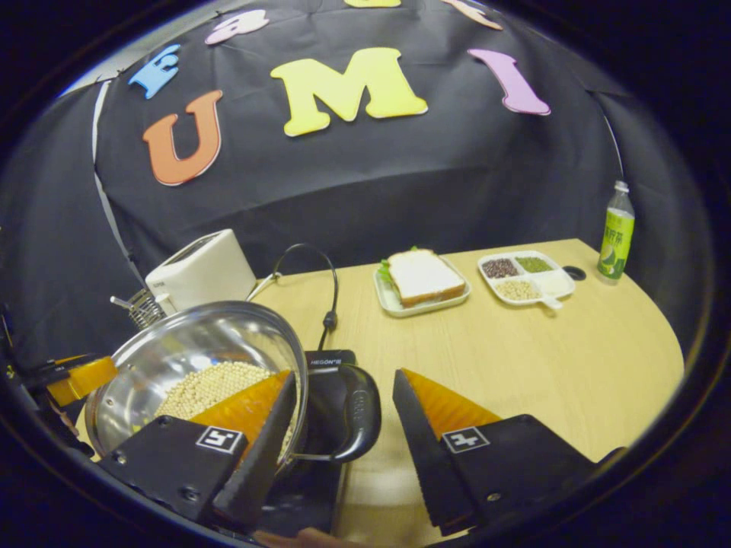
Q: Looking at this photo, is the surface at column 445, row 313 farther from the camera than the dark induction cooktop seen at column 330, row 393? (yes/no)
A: yes
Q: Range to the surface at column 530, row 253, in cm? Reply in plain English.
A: Close to 43.6 centimeters.
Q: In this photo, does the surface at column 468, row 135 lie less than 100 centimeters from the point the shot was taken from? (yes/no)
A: yes
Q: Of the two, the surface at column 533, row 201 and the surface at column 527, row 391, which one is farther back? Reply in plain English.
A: The surface at column 533, row 201 is the farther one.
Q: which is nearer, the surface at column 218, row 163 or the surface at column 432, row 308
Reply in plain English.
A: The surface at column 432, row 308, it seems.
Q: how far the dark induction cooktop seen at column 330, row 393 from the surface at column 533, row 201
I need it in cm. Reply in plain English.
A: Around 73.2 centimeters.
